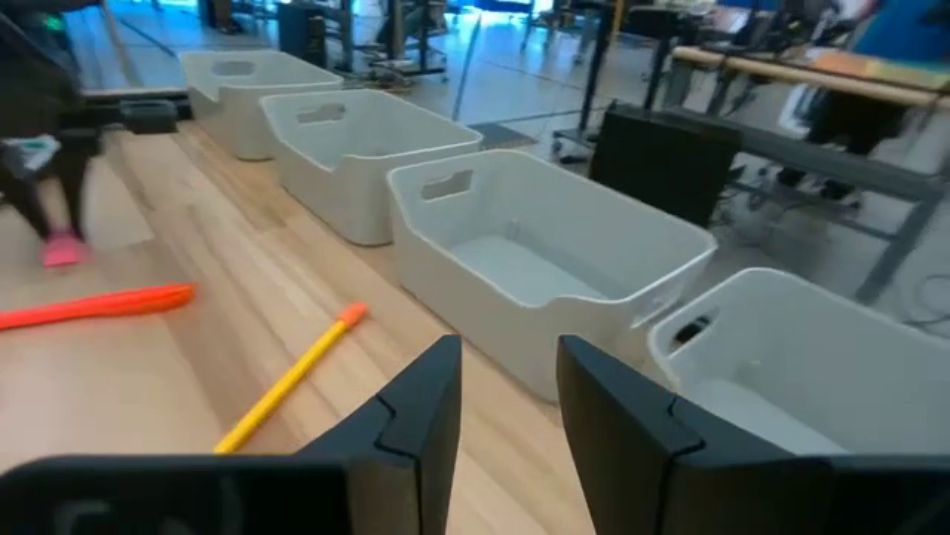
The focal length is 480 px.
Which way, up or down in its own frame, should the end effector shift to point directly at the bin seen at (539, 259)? down
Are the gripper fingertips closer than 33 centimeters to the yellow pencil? yes
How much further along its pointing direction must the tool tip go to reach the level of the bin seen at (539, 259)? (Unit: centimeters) roughly 29.7 centimeters
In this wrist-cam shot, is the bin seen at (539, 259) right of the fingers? yes
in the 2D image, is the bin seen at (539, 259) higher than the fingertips yes
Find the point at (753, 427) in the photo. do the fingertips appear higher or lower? higher
